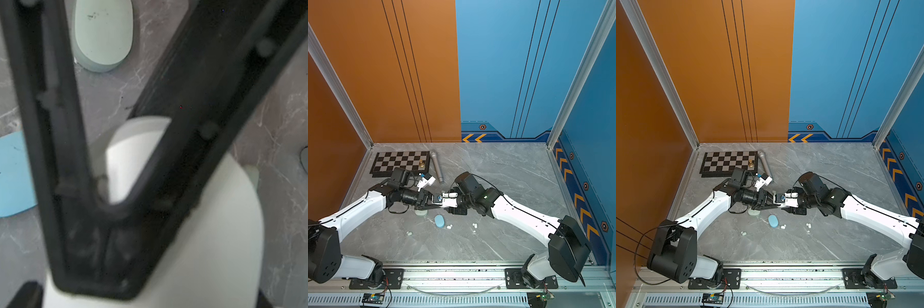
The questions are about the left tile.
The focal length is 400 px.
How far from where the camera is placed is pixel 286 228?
323 millimetres

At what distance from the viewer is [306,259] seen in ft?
1.07

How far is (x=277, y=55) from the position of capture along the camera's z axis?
0.06 m

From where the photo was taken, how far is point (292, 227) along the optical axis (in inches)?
12.82

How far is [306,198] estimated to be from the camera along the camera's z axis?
335mm
